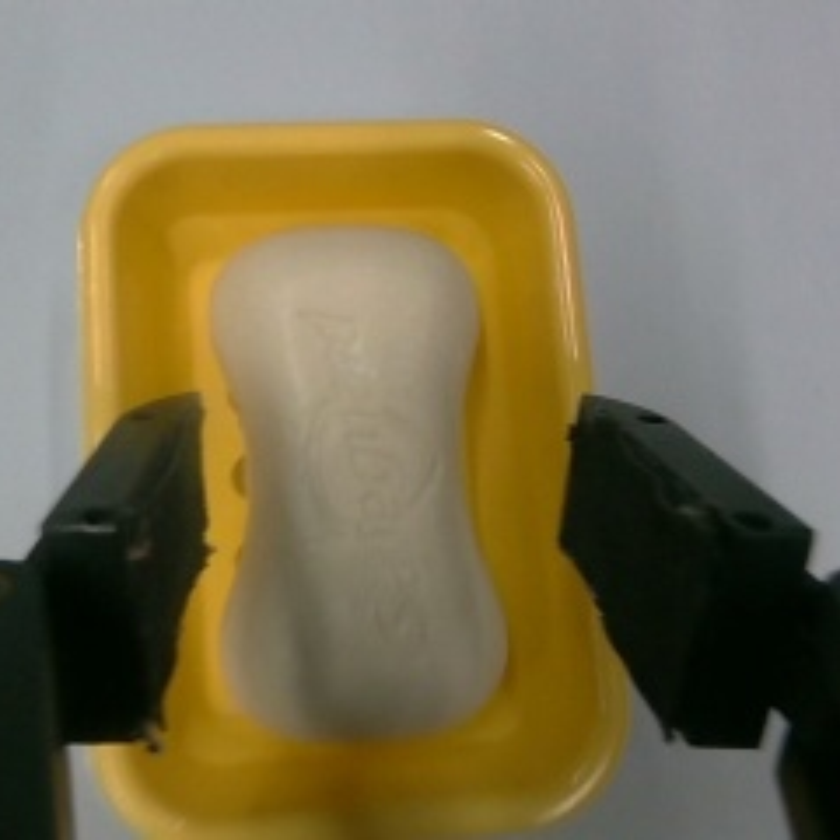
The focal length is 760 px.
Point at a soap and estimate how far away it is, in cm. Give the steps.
Position in the image: (365, 631)
Endpoints: (350, 227), (367, 738)
Apparent span = √((367 − 350)² + (738 − 227)²) = 511 px
Real span ≈ 8.8 cm
Depth = focal length × real span ÷ apparent span = 760 × 8.8 ÷ 511 = 13.1 cm
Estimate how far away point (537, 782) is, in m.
0.132
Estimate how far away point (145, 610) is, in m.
0.075
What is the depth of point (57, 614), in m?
0.072
